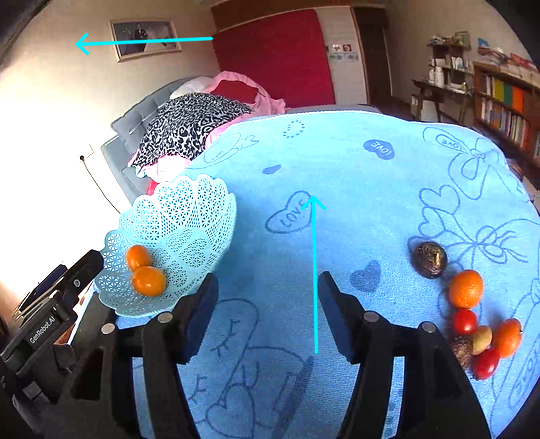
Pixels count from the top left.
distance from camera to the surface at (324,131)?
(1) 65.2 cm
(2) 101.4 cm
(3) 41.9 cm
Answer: 3
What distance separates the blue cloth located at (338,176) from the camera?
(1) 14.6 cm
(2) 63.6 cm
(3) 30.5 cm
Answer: 3
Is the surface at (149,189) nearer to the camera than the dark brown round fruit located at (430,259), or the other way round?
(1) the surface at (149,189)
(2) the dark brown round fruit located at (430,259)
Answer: 2
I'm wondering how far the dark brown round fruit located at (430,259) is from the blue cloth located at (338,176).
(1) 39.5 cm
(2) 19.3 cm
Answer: 2
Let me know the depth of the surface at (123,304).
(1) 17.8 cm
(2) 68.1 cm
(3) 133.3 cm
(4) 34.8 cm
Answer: 1
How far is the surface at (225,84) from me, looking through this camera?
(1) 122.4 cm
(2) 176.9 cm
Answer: 2
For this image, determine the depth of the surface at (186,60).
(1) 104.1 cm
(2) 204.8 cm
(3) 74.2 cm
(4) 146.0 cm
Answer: 2
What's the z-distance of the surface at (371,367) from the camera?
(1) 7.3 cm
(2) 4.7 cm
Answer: 2
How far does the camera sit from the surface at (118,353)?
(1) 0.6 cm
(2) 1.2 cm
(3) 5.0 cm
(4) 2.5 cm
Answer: 3
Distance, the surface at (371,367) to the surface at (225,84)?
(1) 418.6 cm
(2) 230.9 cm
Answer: 2
